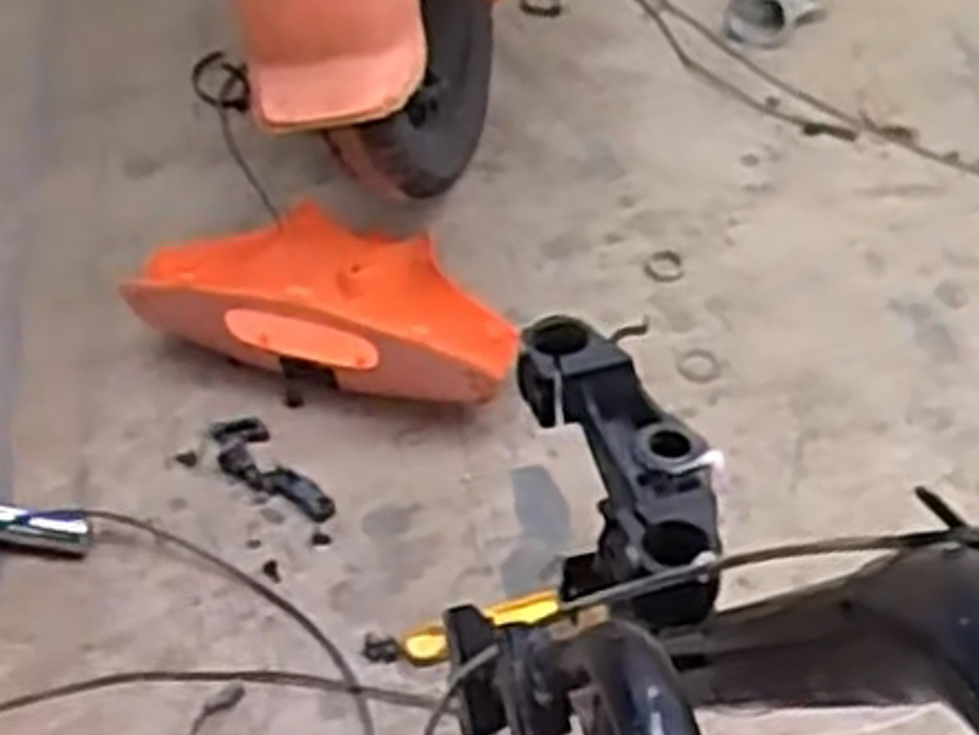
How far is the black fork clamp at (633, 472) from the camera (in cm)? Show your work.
Edge pixels: (594, 328), (659, 630)
Physical span ≈ 13.7 cm
Apparent span = sqrt((659 - 594)^2 + (630 - 328)^2) = 309 px
Focal length ≈ 1440 px
Distance from the camera = focal length * physical span / apparent span = 1440 * 13.7 / 309 = 63.8 cm
